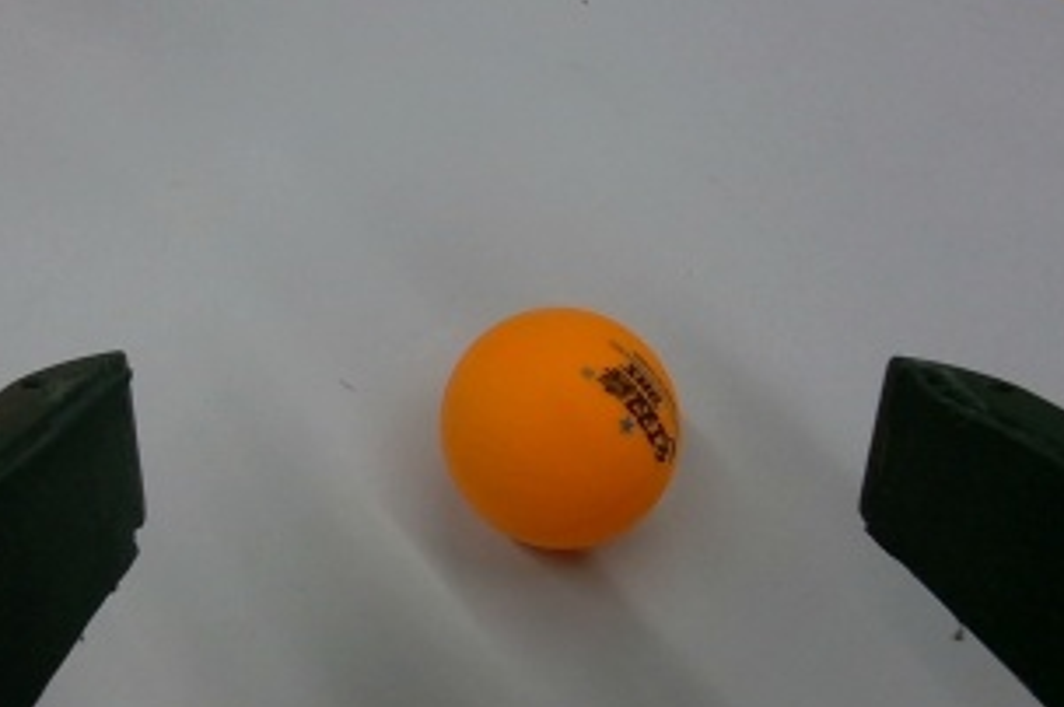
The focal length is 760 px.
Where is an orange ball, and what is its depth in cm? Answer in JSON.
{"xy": [565, 418], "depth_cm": 11.0}
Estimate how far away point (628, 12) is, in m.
0.212
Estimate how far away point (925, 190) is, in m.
0.183
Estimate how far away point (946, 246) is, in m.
0.175
